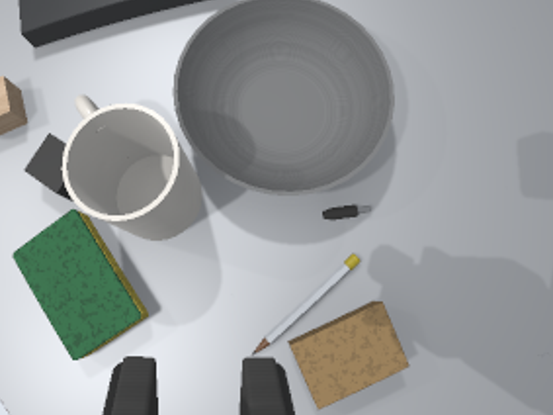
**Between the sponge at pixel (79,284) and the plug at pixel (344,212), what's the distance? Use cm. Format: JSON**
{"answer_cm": 20.4}

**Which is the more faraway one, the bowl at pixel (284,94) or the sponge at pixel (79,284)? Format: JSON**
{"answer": "bowl"}

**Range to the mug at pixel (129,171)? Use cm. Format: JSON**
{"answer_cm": 39.1}

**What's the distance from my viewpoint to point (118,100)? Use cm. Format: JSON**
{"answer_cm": 40.5}

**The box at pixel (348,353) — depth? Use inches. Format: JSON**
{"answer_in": 13.6}

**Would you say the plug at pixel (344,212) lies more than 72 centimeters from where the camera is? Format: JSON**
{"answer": false}

